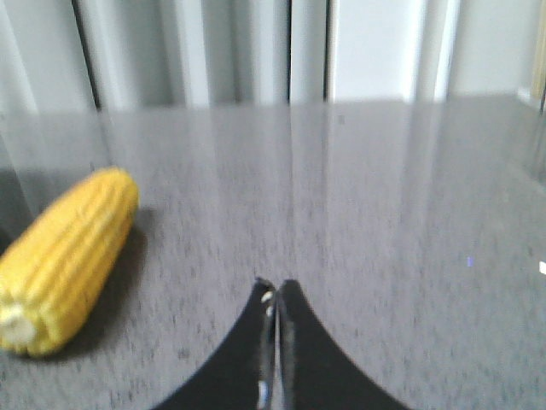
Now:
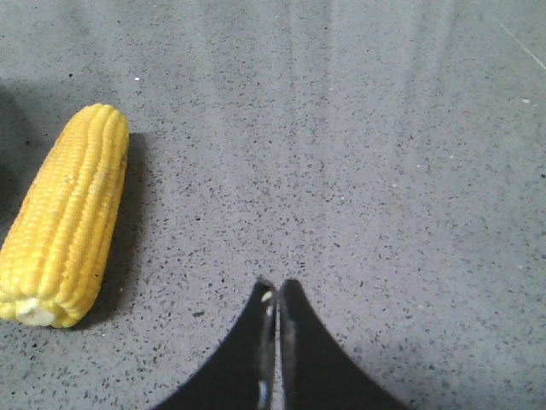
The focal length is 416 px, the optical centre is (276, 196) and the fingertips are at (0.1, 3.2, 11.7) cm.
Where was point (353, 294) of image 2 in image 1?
[348, 343]
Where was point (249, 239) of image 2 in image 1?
[242, 290]
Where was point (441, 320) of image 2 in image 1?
[441, 368]
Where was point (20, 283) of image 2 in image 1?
[11, 285]
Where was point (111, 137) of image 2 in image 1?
[122, 192]
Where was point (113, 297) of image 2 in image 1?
[96, 336]
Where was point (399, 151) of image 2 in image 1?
[391, 228]
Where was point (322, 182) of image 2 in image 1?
[317, 248]
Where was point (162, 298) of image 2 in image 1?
[147, 339]
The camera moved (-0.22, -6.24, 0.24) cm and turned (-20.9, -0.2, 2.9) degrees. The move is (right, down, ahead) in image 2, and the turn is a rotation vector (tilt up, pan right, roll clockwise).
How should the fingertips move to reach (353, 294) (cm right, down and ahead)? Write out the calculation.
Same point in image 1: (348, 343)
Lens distortion: small
Corrected for the turn = (348, 343) rotated by (20.9, 0.2, -2.9) degrees = (349, 182)
Disparity in y = 182 - 294 = -112 px
Pixels from centre = 182 - 196 = -14 px
Depth = (focal length · move down - pixels from centre · move ahead) / disparity = (416 · (-6.24) - (-14) · 0.24) / (-112) = (-2595.84 - (-3.36)) / (-112) = -2592.48 / (-112) = 23.1 cm
Right of the camera = (x - centre x) · depth / focal length = (353 - 276) · 23.1 / 416 = 4.3 cm
Down from the camera = (y - centre y) · depth / focal length = (294 - 196) · 23.1 / 416 = 5.4 cm
Offset = (right, down, depth) - fingertips = (4.3, 5.4, 23.1) - (0.1, 3.2, 11.7) = (4.2, 2.2, 11.4) cm
Would closing now pinch that exact spot? no
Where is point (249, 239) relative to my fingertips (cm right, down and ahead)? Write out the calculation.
Same point in image 1: (242, 290)
Lens distortion: small
Corrected for the turn = (242, 290) rotated by (20.9, 0.2, -2.9) degrees = (245, 138)
Disparity in y = 138 - 239 = -101 px
Pixels from centre = 138 - 196 = -58 px
Depth = (focal length · move down - pixels from centre · move ahead) / disparity = (416 · (-6.24) - (-58) · 0.24) / (-101) = (-2595.84 - (-13.92)) / (-101) = -2581.92 / (-101) = 25.6 cm
Right of the camera = (x - centre x) · depth / focal length = (249 - 276) · 25.6 / 416 = -1.7 cm
Down from the camera = (y - centre y) · depth / focal length = (239 - 196) · 25.6 / 416 = 2.6 cm
Offset = (right, down, depth) - fingertips = (-1.7, 2.6, 25.6) - (0.1, 3.2, 11.7) = (-1.8, -0.6, 13.9) cm
Would closing now pinch that exact spot? no
